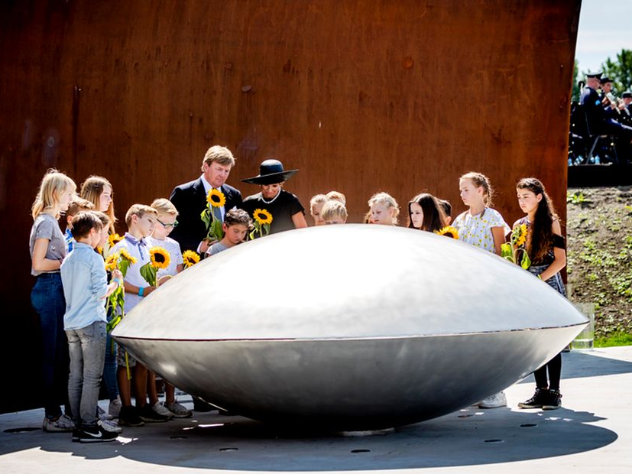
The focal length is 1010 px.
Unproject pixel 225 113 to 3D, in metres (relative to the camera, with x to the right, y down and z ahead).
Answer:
(-0.94, -1.27, 10.41)

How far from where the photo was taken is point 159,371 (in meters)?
6.27

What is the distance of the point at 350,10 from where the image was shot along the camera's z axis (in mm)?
11098

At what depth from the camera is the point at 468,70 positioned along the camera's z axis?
11.8 m

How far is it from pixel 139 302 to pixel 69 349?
68 cm

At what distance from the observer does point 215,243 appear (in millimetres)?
8055

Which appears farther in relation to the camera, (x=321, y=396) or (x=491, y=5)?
(x=491, y=5)

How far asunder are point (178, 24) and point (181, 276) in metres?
4.22

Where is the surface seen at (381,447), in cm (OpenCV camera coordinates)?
(38, 123, 594)

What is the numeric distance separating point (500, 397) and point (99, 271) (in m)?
3.28

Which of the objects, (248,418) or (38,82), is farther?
(38,82)

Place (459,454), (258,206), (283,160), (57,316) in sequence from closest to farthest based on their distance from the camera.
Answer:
(459,454) → (57,316) → (258,206) → (283,160)

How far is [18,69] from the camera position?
8.61 metres

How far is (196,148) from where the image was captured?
1025 centimetres

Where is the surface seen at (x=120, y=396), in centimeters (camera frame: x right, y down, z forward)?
(-156, 127, 801)

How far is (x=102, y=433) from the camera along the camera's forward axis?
6573 mm

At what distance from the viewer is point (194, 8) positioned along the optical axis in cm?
998

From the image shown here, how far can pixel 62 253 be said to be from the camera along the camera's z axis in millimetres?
7114

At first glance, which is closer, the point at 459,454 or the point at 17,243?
the point at 459,454

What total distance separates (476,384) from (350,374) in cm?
84

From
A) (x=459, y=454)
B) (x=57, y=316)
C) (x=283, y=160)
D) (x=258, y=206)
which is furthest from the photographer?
(x=283, y=160)

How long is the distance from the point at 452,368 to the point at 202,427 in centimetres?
209

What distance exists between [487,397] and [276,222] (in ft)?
9.45
